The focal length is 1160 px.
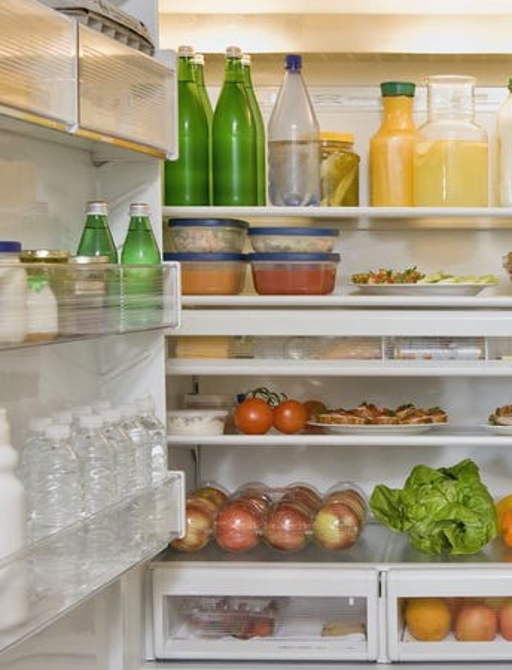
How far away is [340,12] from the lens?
6.93ft

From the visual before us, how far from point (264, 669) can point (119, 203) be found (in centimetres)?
84

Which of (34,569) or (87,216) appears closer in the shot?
(34,569)

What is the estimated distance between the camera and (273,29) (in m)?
2.20

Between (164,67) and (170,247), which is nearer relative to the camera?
(164,67)

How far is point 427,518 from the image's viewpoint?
2.06m

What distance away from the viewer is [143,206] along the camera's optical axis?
167 centimetres

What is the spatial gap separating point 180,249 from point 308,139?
31 centimetres

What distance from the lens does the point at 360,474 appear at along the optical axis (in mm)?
2343

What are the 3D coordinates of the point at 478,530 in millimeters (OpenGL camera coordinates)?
(391, -344, -2040)

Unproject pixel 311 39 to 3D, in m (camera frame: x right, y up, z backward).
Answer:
(0.11, 0.57, -2.22)

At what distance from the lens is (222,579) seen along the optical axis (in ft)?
6.63

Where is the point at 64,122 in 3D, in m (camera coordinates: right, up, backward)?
(-0.22, 0.24, -1.33)

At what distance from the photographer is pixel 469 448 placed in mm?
2328

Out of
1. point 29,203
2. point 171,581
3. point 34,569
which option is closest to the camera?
point 34,569

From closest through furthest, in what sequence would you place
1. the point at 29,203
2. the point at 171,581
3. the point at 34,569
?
the point at 34,569 → the point at 29,203 → the point at 171,581

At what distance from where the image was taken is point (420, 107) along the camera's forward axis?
2312 mm

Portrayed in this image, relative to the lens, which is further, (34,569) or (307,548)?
(307,548)

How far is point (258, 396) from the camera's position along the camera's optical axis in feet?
7.30

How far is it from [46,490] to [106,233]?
15.3 inches

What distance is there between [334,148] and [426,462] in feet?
2.19

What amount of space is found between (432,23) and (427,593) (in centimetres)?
104

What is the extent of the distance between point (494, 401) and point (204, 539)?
2.17ft
